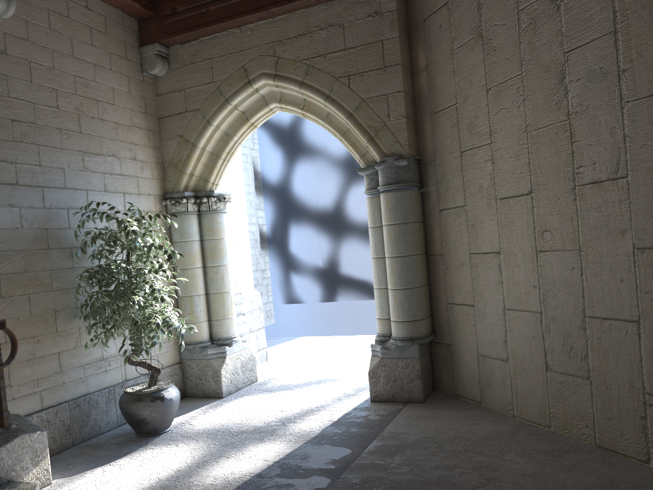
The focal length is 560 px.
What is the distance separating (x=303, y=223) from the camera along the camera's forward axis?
6370 mm

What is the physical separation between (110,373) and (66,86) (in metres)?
2.04

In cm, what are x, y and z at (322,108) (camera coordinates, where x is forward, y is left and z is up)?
(435, 3, 126)

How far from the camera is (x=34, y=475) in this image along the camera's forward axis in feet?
9.86

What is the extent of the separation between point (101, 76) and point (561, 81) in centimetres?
320

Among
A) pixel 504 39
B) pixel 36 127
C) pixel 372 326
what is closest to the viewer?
pixel 504 39

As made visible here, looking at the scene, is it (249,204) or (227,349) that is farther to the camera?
(249,204)

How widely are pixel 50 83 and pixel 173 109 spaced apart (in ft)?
3.57

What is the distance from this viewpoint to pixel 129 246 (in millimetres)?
3609

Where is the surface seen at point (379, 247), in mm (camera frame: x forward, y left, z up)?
(4232, -394, 176)

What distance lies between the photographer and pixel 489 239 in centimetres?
357

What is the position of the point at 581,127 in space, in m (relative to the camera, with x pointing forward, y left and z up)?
(2.83, -1.28, 0.72)

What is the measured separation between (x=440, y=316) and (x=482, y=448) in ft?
4.17

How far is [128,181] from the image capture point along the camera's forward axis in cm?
440

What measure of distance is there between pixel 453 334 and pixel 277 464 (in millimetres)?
1630

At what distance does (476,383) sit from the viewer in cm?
384

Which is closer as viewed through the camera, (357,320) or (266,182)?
(266,182)

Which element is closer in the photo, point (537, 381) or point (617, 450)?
point (617, 450)

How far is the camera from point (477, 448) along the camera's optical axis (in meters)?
3.07

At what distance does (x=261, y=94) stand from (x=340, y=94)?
741mm

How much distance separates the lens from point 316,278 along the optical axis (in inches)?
250

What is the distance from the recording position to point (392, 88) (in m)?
3.97

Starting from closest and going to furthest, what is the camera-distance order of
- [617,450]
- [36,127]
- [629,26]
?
[629,26] < [617,450] < [36,127]
